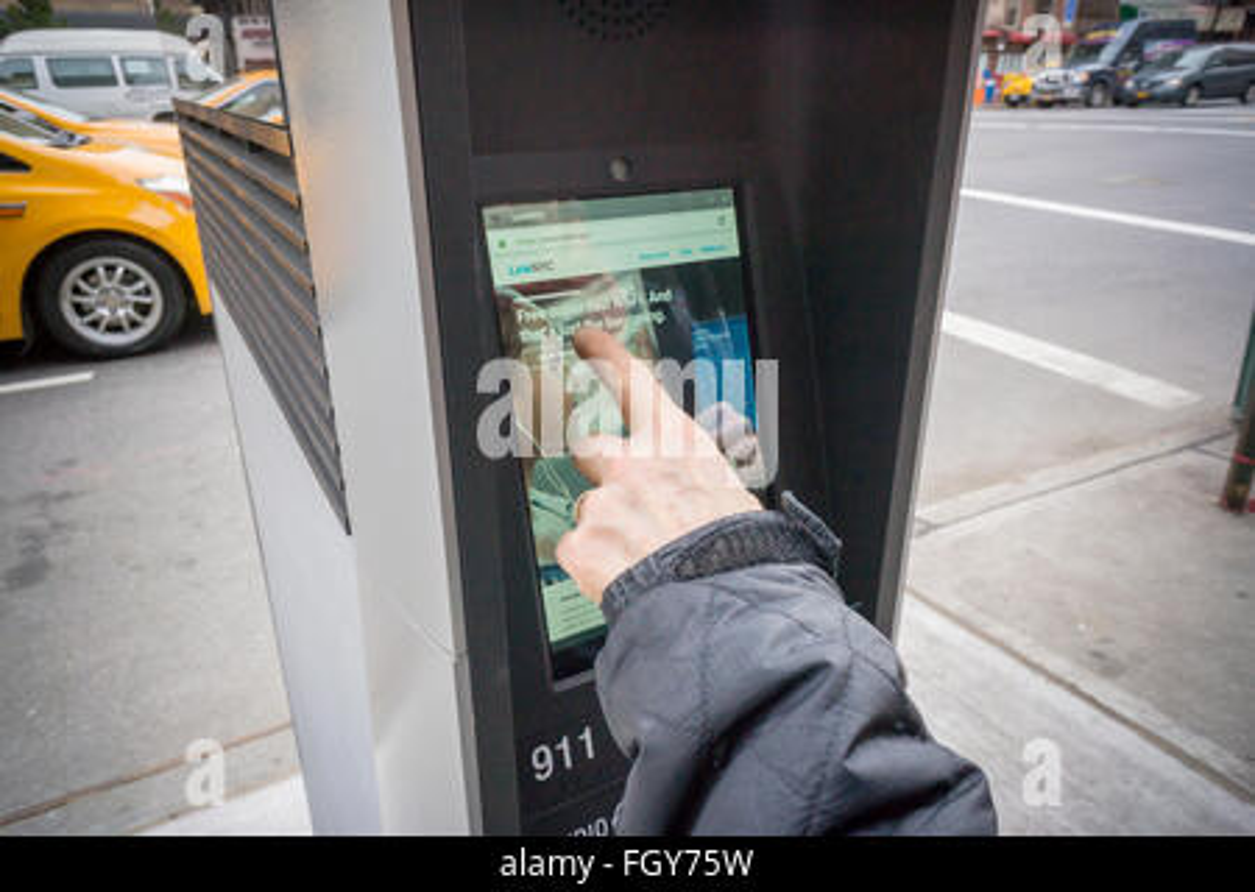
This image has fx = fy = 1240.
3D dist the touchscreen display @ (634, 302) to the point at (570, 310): 4.6 cm.
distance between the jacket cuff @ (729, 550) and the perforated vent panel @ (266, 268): 42.0 cm.
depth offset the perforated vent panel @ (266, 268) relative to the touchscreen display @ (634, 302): 12.5 cm.
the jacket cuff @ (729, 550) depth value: 53.2 cm.
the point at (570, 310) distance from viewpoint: 65.0 cm.
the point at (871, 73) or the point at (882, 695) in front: The point at (882, 695).
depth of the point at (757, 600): 51.2 cm.
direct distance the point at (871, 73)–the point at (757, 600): 33.6 cm.
